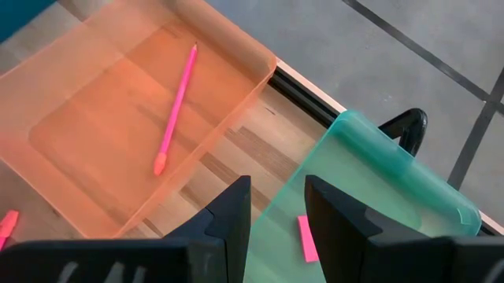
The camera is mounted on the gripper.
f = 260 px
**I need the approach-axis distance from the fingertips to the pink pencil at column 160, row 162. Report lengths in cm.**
17.5

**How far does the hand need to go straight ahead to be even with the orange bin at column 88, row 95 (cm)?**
21.7

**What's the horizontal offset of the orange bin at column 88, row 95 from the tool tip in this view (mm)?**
left by 219

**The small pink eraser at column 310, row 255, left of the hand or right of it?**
right

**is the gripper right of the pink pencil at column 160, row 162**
yes

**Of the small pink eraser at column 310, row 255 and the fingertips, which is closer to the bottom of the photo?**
the small pink eraser at column 310, row 255

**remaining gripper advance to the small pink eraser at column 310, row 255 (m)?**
0.127

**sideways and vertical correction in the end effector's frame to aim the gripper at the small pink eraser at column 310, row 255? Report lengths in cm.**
right by 5.0; down by 16.4

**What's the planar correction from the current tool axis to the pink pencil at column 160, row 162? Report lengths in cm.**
left by 12.4; down by 7.1

